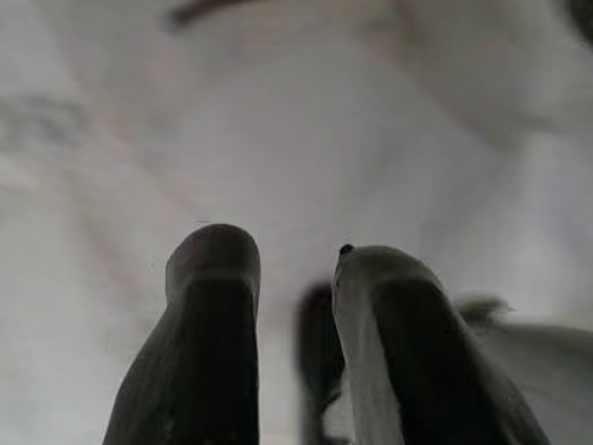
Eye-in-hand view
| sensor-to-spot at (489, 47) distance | 0.72 m |
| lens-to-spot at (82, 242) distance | 0.62 m |
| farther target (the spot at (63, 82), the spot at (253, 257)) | the spot at (63, 82) |
